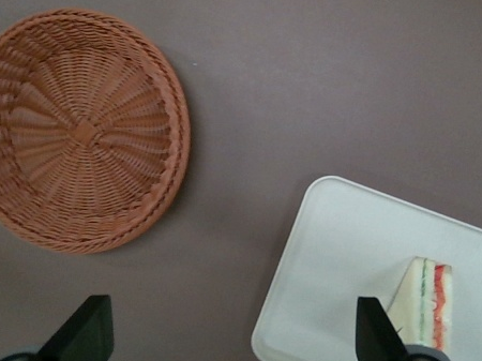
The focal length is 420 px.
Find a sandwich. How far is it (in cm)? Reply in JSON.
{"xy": [422, 299], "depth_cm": 50.3}
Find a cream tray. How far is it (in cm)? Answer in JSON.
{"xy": [330, 259], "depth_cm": 53.6}
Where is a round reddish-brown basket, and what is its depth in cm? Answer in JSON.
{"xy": [72, 158], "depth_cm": 54.1}
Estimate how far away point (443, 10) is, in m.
0.507
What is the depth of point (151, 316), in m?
0.561
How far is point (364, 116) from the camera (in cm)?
52.2
